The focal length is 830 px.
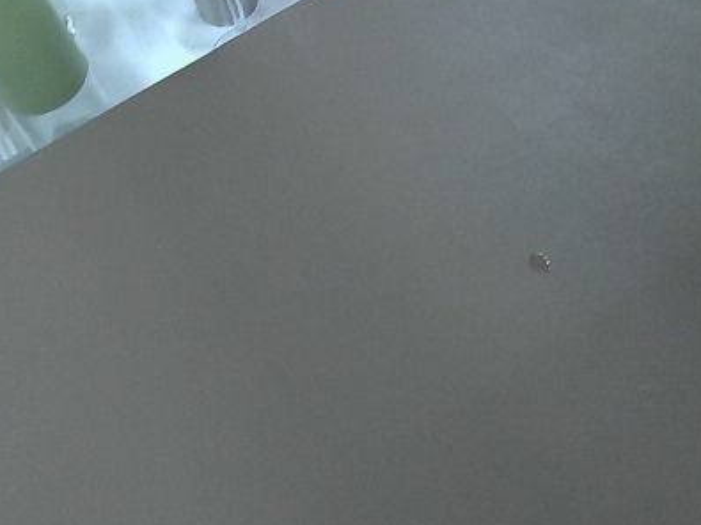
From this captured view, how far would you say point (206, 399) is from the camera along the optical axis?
0.462m

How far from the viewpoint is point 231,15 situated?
72.8 cm

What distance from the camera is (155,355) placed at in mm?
481

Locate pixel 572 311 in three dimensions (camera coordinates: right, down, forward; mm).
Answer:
(122, 27, 459)

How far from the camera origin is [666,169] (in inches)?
19.50

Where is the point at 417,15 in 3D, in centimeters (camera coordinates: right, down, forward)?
(4.7, -17.4, 58.4)

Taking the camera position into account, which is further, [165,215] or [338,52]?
[338,52]

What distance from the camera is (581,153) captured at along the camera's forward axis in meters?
0.509

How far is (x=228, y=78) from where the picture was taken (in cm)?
57.9

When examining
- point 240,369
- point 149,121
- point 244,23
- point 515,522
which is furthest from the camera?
point 244,23

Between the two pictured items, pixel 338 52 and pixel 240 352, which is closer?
pixel 240 352

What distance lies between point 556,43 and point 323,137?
0.549 ft

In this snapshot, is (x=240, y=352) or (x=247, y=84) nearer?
(x=240, y=352)

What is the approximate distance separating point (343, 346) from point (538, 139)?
18.1 centimetres

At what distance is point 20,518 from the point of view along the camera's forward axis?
1.450 feet

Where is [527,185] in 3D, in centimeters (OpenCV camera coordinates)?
(10.7, -4.7, 50.3)

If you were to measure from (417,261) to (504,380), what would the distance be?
0.289ft

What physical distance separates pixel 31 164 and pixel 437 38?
294 mm

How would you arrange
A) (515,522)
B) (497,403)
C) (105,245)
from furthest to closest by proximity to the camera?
1. (105,245)
2. (497,403)
3. (515,522)

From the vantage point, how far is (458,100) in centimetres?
54.3

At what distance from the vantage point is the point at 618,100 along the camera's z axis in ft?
1.723

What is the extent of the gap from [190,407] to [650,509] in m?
0.245

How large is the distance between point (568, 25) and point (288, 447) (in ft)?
1.105
